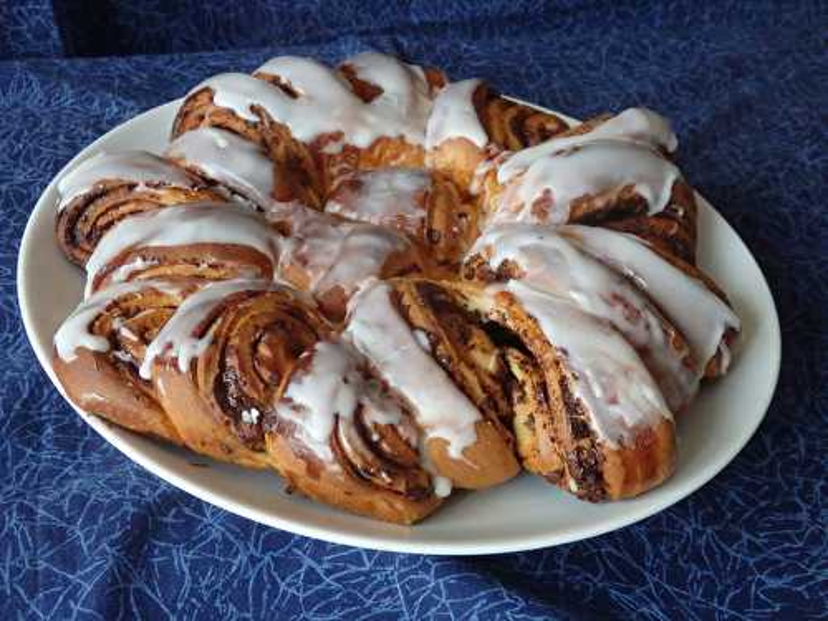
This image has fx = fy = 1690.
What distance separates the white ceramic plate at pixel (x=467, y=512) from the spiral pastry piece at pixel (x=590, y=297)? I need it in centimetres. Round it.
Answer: ~11 centimetres
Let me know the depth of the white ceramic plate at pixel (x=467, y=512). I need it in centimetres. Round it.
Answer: That's 72 centimetres.
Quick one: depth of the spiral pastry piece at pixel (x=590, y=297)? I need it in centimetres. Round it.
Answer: The depth is 72 centimetres.
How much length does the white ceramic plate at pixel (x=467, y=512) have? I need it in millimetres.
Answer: It's 301 millimetres long.
